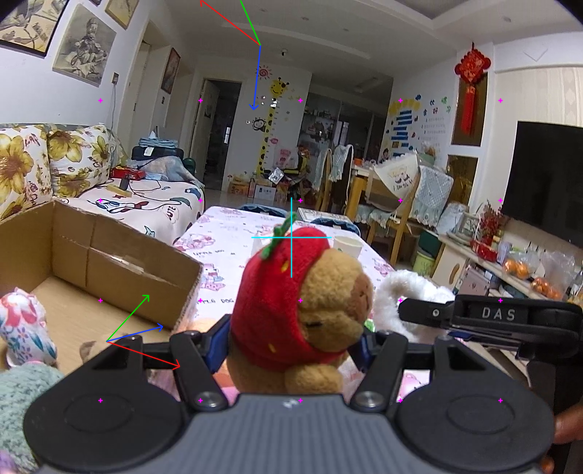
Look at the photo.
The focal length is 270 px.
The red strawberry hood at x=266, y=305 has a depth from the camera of 0.10 m.
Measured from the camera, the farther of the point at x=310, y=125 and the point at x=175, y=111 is the point at x=310, y=125.
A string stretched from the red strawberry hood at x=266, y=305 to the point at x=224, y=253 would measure 0.45 m.
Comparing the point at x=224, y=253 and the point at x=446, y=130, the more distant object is the point at x=446, y=130.
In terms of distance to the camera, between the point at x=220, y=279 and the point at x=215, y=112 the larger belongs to the point at x=215, y=112.
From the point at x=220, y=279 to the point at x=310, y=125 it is 4.41 m.
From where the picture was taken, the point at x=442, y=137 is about 1.93 m away.
